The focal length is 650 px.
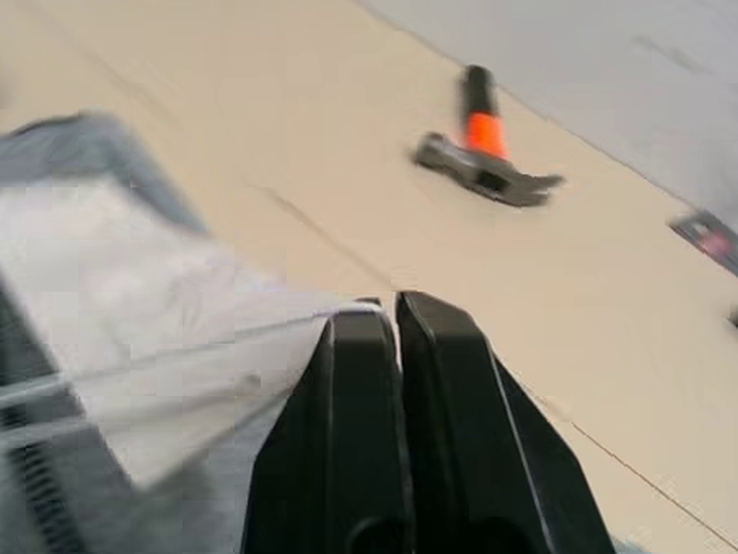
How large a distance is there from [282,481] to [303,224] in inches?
10.07

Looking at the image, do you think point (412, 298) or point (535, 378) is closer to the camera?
point (412, 298)

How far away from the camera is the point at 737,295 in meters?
0.405

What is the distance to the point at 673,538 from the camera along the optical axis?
240 mm

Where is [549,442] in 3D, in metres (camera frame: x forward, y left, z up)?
(0.069, -0.019, -0.017)

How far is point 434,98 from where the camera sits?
46.5 cm

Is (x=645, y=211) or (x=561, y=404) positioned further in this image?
(x=645, y=211)

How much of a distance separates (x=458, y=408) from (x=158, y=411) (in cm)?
5.7

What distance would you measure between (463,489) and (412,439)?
1.4 cm

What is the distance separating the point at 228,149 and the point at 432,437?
0.299 meters

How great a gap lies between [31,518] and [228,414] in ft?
0.180

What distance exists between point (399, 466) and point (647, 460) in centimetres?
24.1

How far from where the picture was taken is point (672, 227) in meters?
0.436

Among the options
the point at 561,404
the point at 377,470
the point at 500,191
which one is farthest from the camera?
the point at 500,191

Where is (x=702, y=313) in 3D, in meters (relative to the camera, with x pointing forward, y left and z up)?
(0.376, -0.190, -0.021)

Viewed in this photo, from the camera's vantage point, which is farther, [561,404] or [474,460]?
[561,404]

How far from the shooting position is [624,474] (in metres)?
0.257

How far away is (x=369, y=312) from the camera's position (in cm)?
9.0

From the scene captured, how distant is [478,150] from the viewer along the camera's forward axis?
404 mm

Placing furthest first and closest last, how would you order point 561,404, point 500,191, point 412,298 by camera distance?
point 500,191
point 561,404
point 412,298

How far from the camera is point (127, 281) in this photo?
147 mm

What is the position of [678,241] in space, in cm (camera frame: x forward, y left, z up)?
(42.6, -20.0, 2.3)

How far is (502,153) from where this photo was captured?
425 mm
